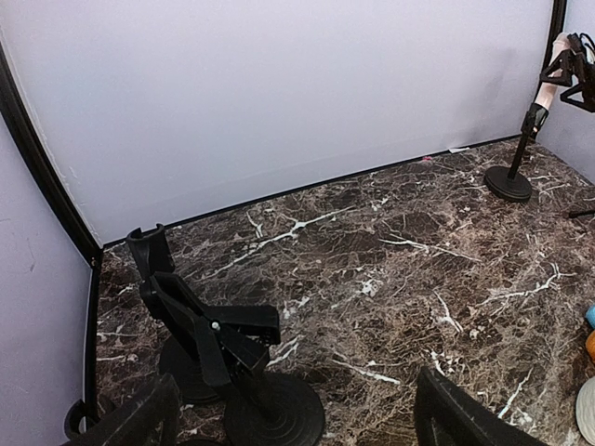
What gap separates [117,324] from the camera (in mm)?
403

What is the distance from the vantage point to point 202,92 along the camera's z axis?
0.45 metres

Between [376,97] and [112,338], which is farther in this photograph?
[376,97]

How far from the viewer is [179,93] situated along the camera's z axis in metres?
0.44

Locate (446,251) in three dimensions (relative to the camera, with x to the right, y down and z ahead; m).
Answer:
(0.244, 0.042, 0.457)

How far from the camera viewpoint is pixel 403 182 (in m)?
0.59

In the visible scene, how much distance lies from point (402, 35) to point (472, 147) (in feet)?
1.15

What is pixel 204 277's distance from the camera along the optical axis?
0.46 metres

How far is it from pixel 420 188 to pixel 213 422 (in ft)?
1.71

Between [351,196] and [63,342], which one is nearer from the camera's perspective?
[63,342]

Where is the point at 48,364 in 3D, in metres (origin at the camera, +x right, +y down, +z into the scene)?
(-0.318, 0.185, 0.309)

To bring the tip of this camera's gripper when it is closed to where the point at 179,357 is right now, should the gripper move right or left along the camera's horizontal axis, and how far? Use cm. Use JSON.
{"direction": "left", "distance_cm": 13.6}

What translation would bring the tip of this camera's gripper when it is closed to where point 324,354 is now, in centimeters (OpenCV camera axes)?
(3.9, 10.1, 26.7)

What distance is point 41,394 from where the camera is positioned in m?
0.27

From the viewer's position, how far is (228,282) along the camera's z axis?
450 millimetres

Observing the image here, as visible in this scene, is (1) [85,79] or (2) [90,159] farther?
(2) [90,159]

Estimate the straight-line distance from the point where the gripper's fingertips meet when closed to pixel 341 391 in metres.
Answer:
0.27

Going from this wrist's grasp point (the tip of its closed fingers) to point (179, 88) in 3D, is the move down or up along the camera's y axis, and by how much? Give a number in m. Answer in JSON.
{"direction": "up", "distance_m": 0.260}

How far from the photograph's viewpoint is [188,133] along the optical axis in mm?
486

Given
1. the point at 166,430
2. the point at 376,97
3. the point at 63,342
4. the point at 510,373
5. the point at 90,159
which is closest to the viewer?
the point at 166,430

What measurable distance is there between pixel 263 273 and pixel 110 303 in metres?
0.25

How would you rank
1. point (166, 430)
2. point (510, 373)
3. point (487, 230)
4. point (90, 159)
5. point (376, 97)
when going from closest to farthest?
1. point (166, 430)
2. point (510, 373)
3. point (90, 159)
4. point (487, 230)
5. point (376, 97)

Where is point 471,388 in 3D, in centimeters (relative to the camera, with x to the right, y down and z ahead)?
(21.4, 19.3, 29.9)

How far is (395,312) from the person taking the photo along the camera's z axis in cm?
39.1

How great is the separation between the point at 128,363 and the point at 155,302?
0.19 meters

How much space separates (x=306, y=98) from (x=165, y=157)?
0.26m

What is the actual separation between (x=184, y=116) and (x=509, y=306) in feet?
1.86
